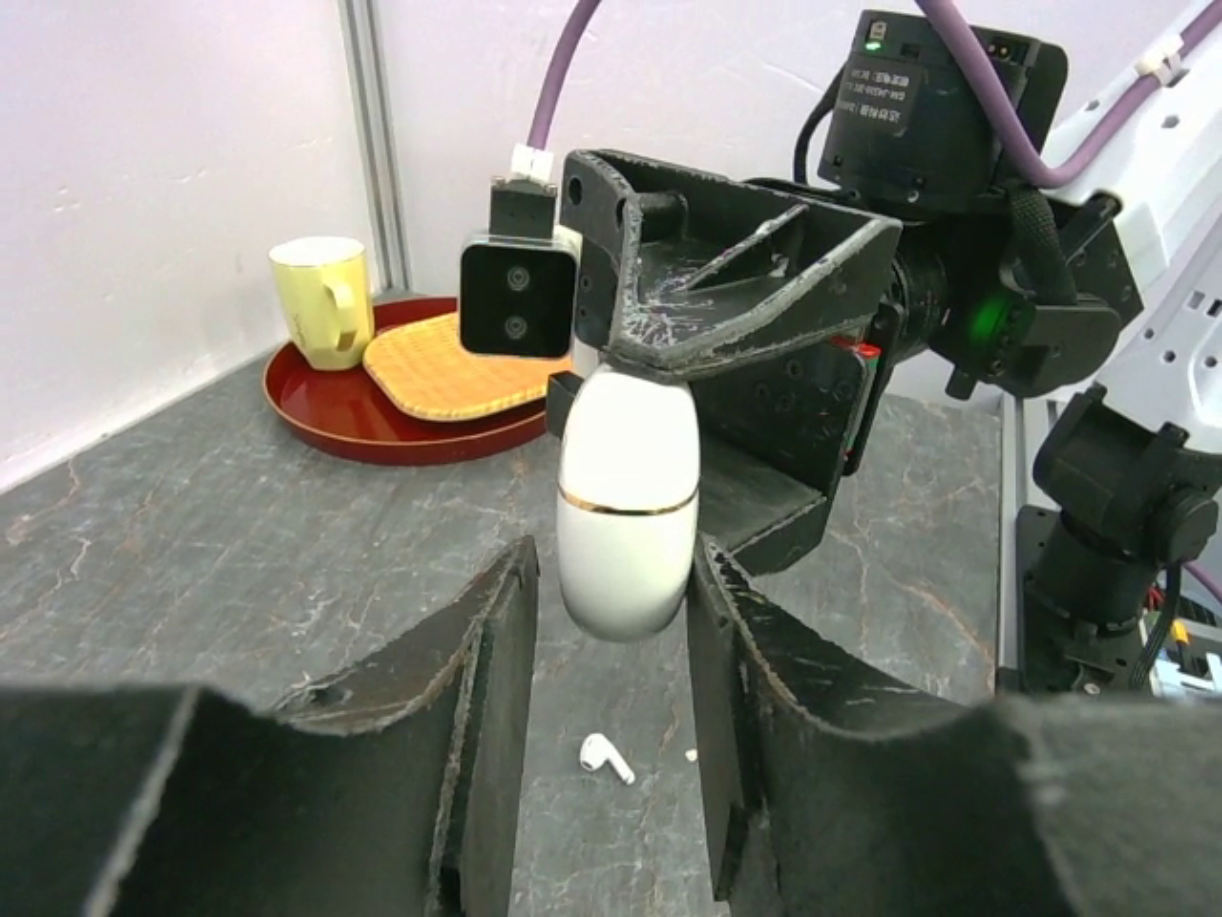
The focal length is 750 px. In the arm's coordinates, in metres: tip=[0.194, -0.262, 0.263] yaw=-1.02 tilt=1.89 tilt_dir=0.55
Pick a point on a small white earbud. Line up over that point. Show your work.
Small white earbud: pixel (600, 753)
Going straight down, the gripper lands at: (613, 554)
Offset right in the picture ~ -0.011 m
Offset up in the picture ~ 0.131 m (as if seen from straight overhead; perspective puts the point's pixel below the landing spot)
Picture right, in the arm's axes = (cos(yaw), sin(yaw)) = (cos(-1.02), sin(-1.02)) = (0.523, -0.852)
Picture up, in the arm's axes = (-sin(yaw), cos(yaw)) = (0.852, 0.523)
Move = offset right * picture right + offset up * picture up = -0.011 * (0.523, -0.852) + 0.131 * (0.852, 0.523) = (0.106, 0.078) m
Target = tip + move = (0.194, -0.262) + (0.106, 0.078) = (0.300, -0.184) m
Distance to move = sqrt(0.106**2 + 0.078**2) = 0.132 m
Lined up before the move (within 0.02 m)? 0.132 >= 0.02, so no
